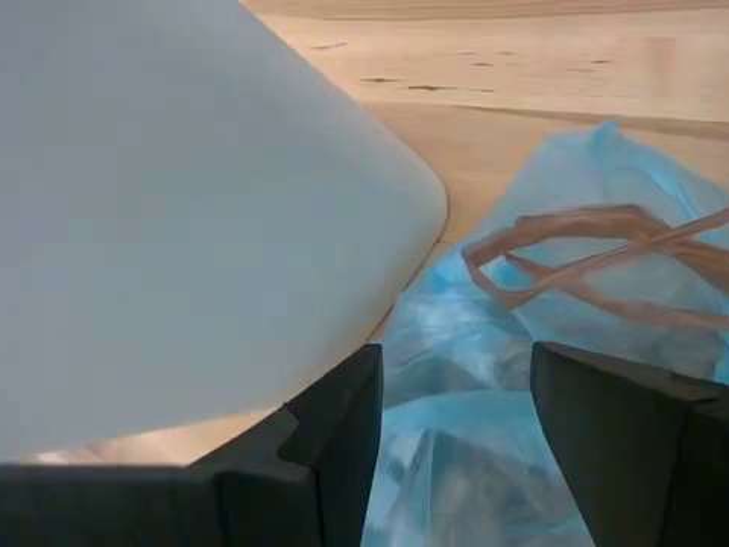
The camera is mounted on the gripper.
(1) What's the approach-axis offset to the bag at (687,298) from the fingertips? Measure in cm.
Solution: Close to 10.4 cm.
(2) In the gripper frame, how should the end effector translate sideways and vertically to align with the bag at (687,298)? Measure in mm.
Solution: The gripper should go 111 mm to the right and 30 mm down.
